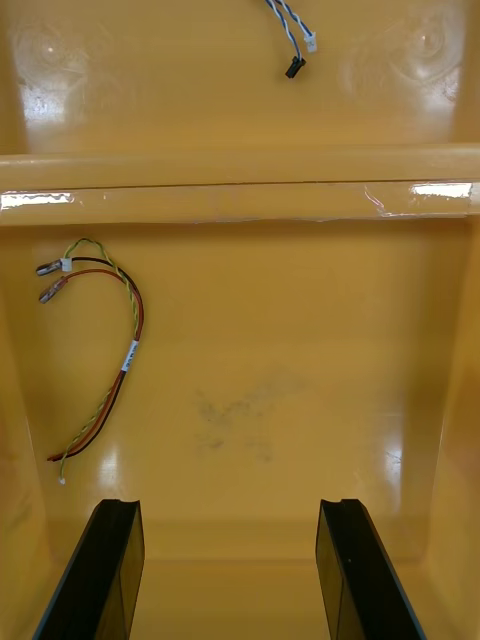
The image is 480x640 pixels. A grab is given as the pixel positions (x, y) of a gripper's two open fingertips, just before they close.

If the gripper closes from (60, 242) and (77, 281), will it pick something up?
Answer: Yes

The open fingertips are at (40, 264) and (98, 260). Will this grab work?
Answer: No

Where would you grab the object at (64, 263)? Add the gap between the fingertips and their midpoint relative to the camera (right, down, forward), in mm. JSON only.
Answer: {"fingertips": [[55, 234], [71, 290]], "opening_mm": 36, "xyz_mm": [-106, -36, 248]}

